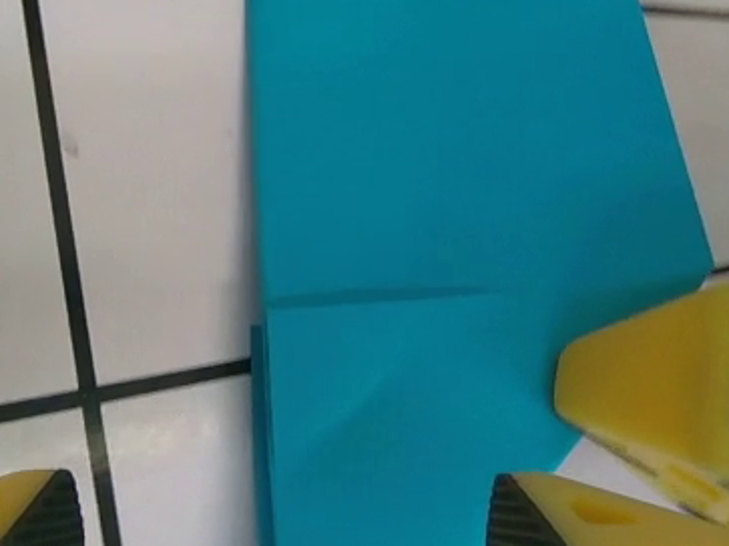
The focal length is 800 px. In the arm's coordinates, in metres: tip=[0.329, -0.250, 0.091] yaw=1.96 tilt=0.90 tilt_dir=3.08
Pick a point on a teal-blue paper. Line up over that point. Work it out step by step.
Teal-blue paper: pixel (474, 189)
Spot straight below the gripper: (89, 496)
Error right in the picture ≈ 0.087 m
Error up in the picture ≈ 0.073 m
Picture right, in the arm's axes = (cos(yaw), sin(yaw)) = (cos(1.96), sin(1.96)) = (-0.379, 0.925)
Picture up, in the arm's axes = (-sin(yaw), cos(yaw)) = (-0.925, -0.379)
Move = error right × picture right + error up × picture up = 0.087 × (-0.379, 0.925) + 0.073 × (-0.925, -0.379) = (-0.100, 0.053) m
New position = tip + move = (0.329, -0.250) + (-0.100, 0.053) = (0.229, -0.197) m
Length of the move = √((-0.100)² + 0.053²) = 0.113 m
Lined up to begin with (within 0.02 m)? 0.113 ≥ 0.02, so no
